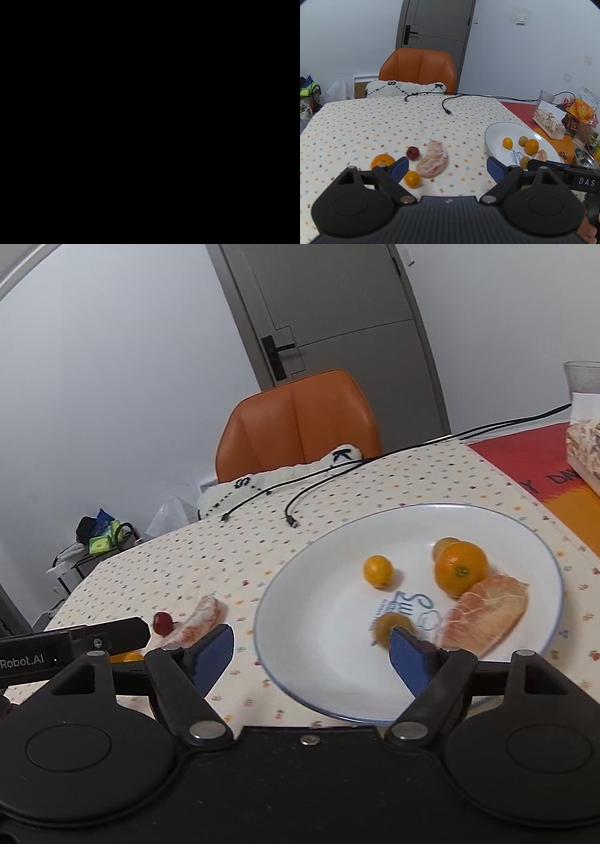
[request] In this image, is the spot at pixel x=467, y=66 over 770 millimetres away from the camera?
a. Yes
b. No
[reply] a.
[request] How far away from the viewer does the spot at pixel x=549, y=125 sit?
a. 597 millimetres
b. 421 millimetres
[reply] b.
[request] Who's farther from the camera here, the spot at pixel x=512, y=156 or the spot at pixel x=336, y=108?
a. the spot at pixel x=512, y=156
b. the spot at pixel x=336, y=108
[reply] b.
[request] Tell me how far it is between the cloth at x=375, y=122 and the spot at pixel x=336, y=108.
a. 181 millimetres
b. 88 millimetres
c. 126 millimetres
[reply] a.
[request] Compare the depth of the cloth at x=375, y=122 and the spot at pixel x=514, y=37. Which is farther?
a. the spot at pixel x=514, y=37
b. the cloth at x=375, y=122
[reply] a.
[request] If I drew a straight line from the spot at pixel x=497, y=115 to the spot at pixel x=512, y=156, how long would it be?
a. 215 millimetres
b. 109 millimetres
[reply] a.
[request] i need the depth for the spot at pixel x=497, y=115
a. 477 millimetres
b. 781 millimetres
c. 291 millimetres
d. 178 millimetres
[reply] a.
